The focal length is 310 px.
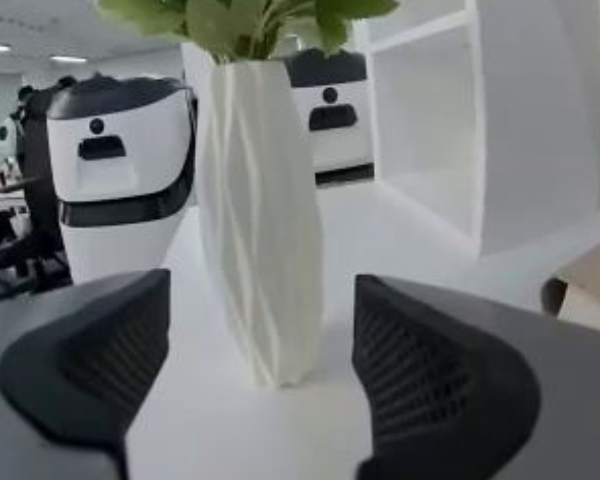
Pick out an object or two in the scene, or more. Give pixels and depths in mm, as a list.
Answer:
- ribbed white vase [261,222]: 171 mm

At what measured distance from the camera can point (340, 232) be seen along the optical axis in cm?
44.9

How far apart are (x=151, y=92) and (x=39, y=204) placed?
0.835 metres

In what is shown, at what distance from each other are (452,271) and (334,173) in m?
0.766

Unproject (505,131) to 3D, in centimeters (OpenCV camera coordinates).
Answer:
(22.2, -10.0, 28.5)

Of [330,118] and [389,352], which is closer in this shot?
[389,352]

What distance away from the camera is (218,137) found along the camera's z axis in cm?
15.1

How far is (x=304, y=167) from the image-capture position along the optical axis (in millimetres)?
172

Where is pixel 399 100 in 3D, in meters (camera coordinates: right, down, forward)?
(0.192, -0.247, 0.519)

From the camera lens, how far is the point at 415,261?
14.31 inches

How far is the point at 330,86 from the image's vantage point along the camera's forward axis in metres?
0.922

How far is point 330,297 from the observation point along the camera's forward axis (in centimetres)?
33.0

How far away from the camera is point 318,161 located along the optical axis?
1017mm

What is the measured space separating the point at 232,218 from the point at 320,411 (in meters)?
0.153

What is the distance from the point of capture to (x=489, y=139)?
0.286m

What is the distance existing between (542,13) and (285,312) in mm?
397

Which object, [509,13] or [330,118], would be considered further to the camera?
[330,118]
